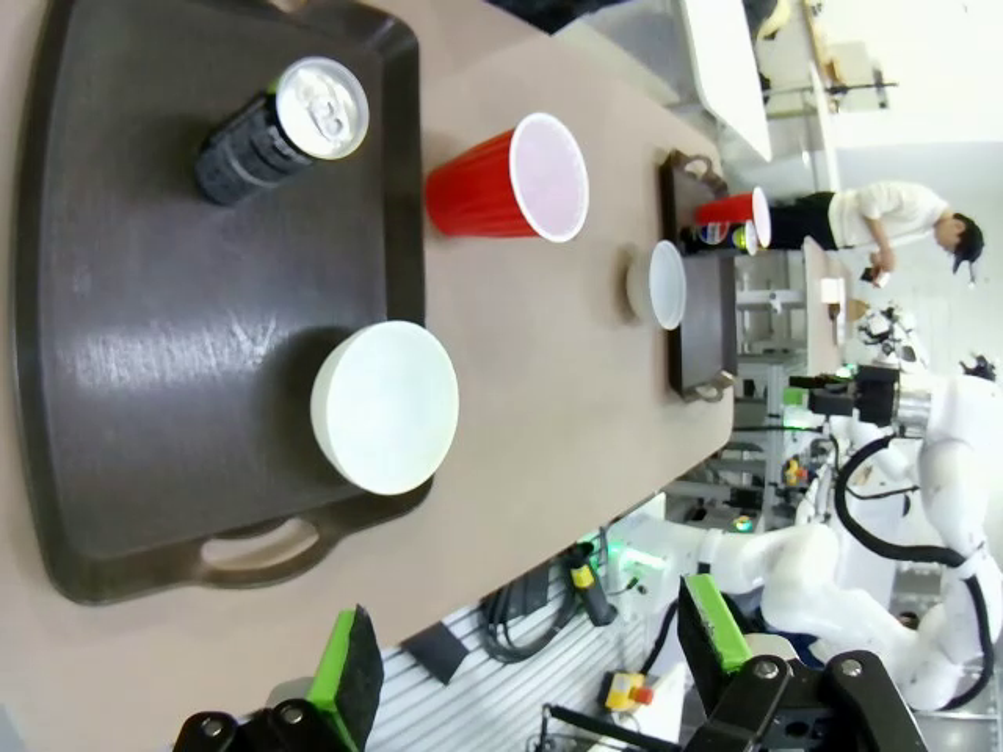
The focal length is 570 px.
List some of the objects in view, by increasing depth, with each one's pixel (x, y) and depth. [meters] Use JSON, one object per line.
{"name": "black soda can", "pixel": [315, 110], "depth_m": 0.240}
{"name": "dark brown tray", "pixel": [170, 345], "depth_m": 0.293}
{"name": "white bowl", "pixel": [384, 403], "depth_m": 0.371}
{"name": "red plastic cup", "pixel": [530, 179], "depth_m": 0.454}
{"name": "white bowl", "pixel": [655, 278], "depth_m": 0.681}
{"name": "black soda can", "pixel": [718, 238], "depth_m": 0.785}
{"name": "red plastic cup", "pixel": [754, 207], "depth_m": 0.796}
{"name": "yellow black handheld tool", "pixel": [586, 585], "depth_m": 0.879}
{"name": "dark brown tray", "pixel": [702, 354], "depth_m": 0.927}

